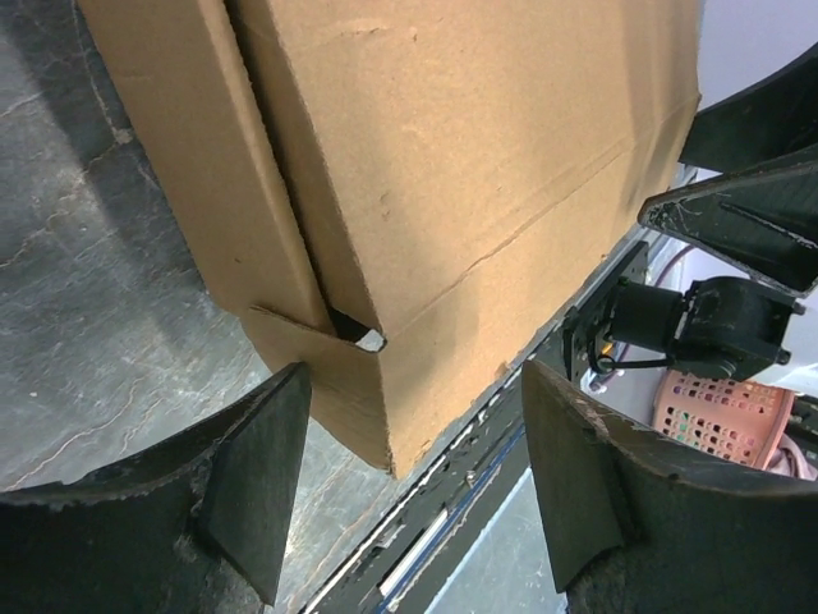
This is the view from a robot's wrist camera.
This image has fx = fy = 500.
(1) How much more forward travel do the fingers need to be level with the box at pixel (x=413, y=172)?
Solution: 1.6 centimetres
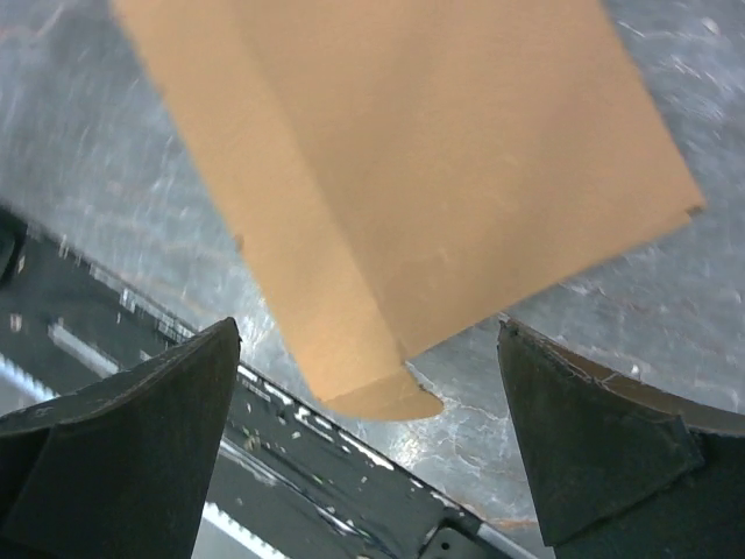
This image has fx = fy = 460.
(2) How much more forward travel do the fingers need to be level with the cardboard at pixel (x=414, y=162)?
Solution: 12.5 centimetres
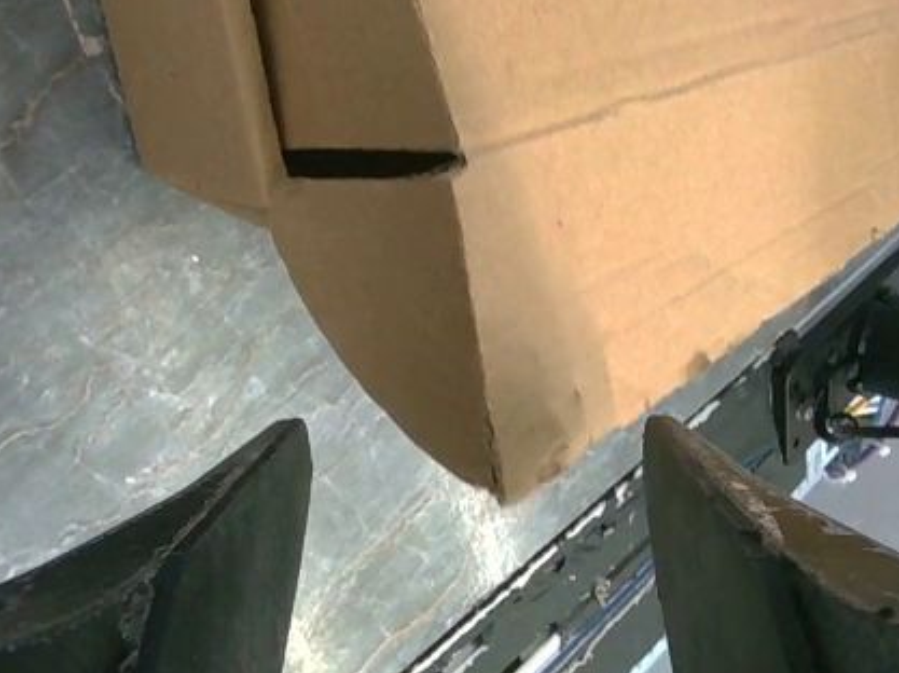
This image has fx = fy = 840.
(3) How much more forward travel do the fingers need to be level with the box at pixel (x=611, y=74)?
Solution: 4.4 centimetres
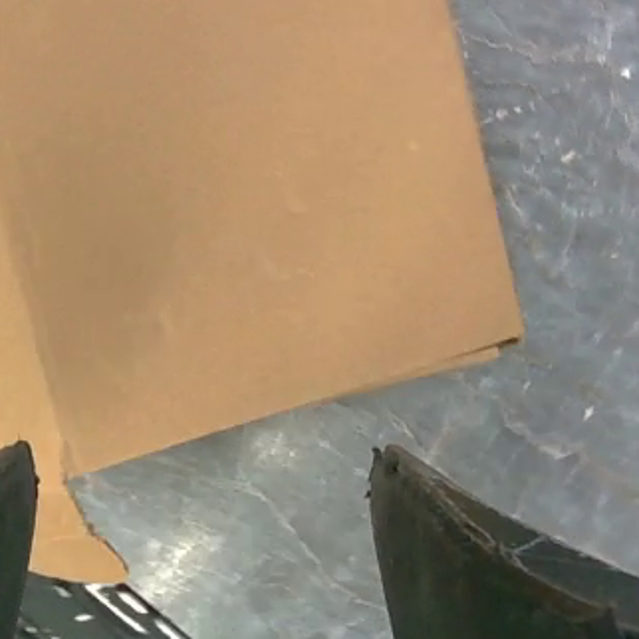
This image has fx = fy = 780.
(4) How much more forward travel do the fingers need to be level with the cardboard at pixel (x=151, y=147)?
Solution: 11.7 centimetres
